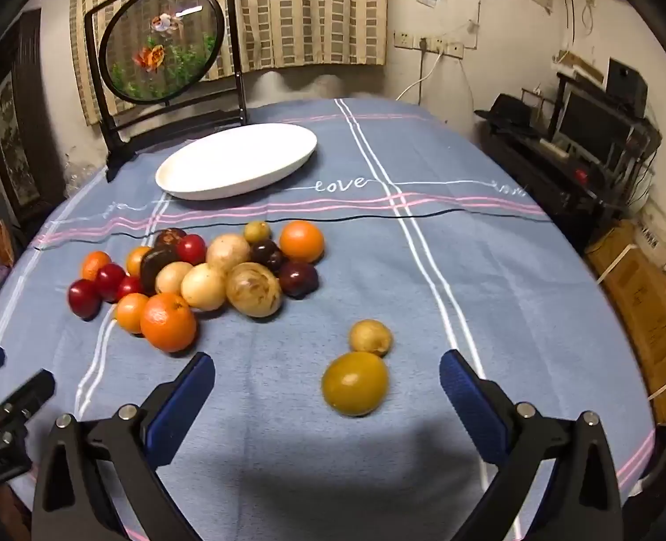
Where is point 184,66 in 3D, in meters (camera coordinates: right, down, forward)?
(-0.318, -0.446, 0.397)

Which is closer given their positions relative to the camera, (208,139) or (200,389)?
(200,389)

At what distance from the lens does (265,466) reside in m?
0.133

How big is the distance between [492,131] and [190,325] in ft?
4.721

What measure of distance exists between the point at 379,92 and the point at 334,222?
103.8cm

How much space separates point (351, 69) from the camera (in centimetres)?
93.4

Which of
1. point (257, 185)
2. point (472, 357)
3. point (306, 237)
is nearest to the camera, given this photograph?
point (472, 357)

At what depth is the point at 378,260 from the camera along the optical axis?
0.263m

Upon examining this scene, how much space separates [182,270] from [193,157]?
330 millimetres

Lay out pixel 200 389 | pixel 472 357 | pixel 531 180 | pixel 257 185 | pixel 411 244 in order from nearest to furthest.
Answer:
pixel 200 389
pixel 472 357
pixel 411 244
pixel 257 185
pixel 531 180

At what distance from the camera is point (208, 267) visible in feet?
0.702

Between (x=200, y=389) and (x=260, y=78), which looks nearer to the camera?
(x=200, y=389)

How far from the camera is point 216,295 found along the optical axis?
0.690 ft

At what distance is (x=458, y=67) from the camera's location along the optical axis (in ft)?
2.960

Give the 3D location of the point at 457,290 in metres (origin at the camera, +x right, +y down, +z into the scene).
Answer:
(0.111, 0.018, 0.223)

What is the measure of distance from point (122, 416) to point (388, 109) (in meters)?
0.838

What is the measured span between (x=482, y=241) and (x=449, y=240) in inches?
1.55

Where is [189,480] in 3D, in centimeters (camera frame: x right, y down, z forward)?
(-9.4, 13.7, 11.9)

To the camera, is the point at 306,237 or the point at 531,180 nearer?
the point at 306,237

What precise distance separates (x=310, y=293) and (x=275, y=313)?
3.6 cm

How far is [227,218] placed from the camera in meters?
0.335

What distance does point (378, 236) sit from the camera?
11.32 inches

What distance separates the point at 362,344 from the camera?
0.591 feet
